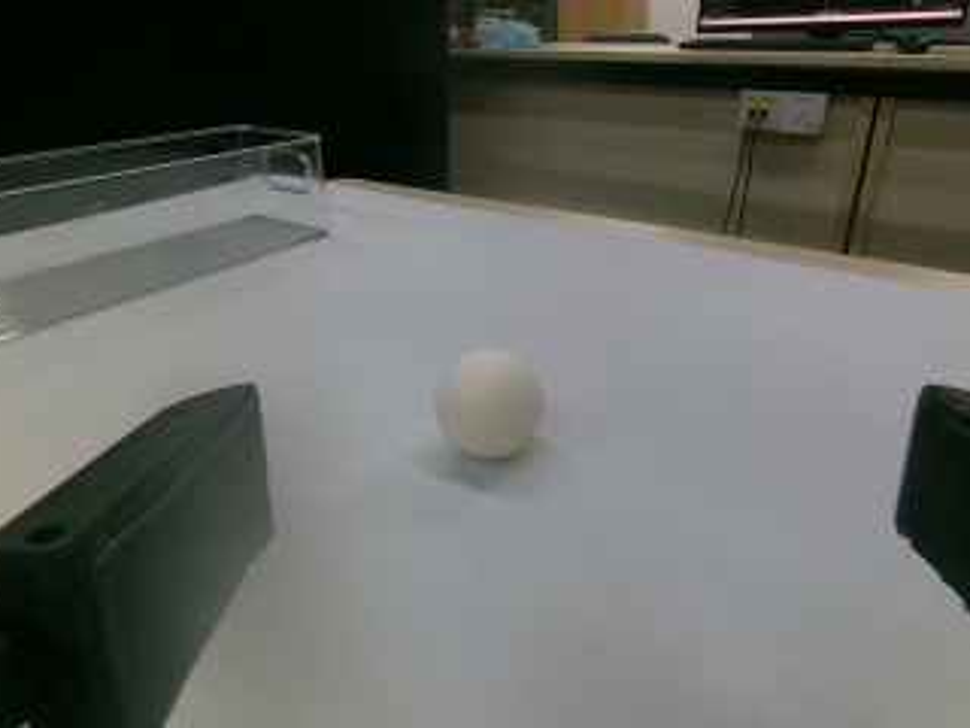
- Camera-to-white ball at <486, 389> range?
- 22.7 cm
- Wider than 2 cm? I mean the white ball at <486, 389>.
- yes
